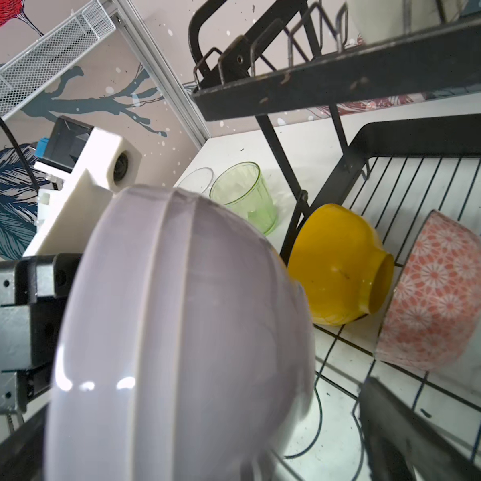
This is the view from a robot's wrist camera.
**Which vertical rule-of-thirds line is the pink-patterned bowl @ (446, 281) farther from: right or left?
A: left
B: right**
A

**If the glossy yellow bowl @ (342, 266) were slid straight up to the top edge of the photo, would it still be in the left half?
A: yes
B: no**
B

